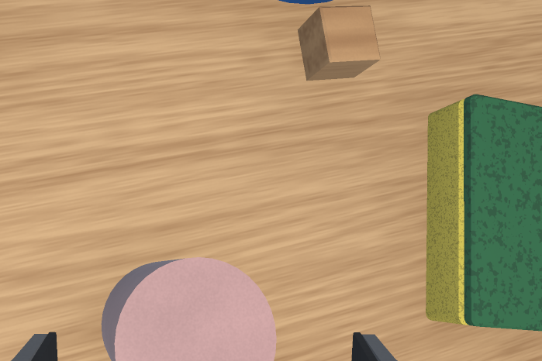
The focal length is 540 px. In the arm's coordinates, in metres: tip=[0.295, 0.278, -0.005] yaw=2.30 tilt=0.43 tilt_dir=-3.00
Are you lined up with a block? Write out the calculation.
Block: pixel (338, 42)
Going straight down, the gripper lands at: (172, 333)
Gap right in the picture ≈ 0.062 m
Gap up in the picture ≈ 0.115 m
Picture right, in the arm's axes = (cos(yaw), sin(yaw)) = (cos(2.30), sin(2.30)) = (-0.666, 0.746)
Picture up, in the arm's axes = (-sin(yaw), cos(yaw)) = (-0.746, -0.666)
Move = gap right × picture right + gap up × picture up = 0.062 × (-0.666, 0.746) + 0.115 × (-0.746, -0.666) = (-0.127, -0.030) m
Target = tip + move = (0.295, 0.278) + (-0.127, -0.030) = (0.168, 0.248) m
Length of the move = √((-0.127)² + (-0.030)²) = 0.130 m
Lined up (within 0.02 m)? 0.130 ≥ 0.02, so no
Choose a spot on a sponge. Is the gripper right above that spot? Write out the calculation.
Sponge: pixel (485, 214)
Going straight down, the gripper lands at: (172, 333)
Gap right in the picture ≈ 0.121 m
Gap up in the picture ≈ 0.046 m
Picture right, in the arm's axes = (cos(yaw), sin(yaw)) = (cos(2.30), sin(2.30)) = (-0.666, 0.746)
Picture up, in the arm's axes = (-sin(yaw), cos(yaw)) = (-0.746, -0.666)
Move = gap right × picture right + gap up × picture up = 0.121 × (-0.666, 0.746) + 0.046 × (-0.746, -0.666) = (-0.115, 0.060) m
Target = tip + move = (0.295, 0.278) + (-0.115, 0.060) = (0.180, 0.338) m
Length of the move = √((-0.115)² + 0.060²) = 0.130 m
Lined up (within 0.02 m)? 0.130 ≥ 0.02, so no
